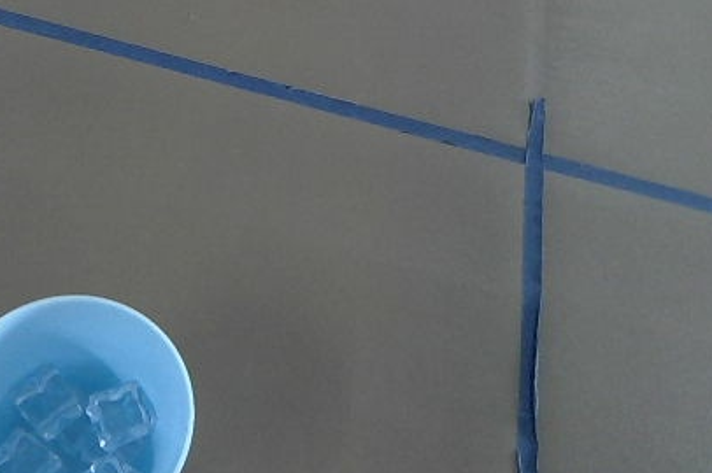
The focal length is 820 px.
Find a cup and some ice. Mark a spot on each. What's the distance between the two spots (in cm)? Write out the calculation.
Cup: at (44, 331), depth ≈ 27.8 cm
Ice: at (123, 416), depth ≈ 29.8 cm
Difference in the image plane ≈ 4.2 cm
Depth difference = 29.8 - 27.8 = 2.0 cm
Straight-line distance = √(difference in the image plane² + depth difference²) = √(4.2² + 2.0²) = 4.7 cm
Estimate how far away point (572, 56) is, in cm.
46.8
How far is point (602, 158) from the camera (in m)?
0.436
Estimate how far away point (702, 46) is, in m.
0.490
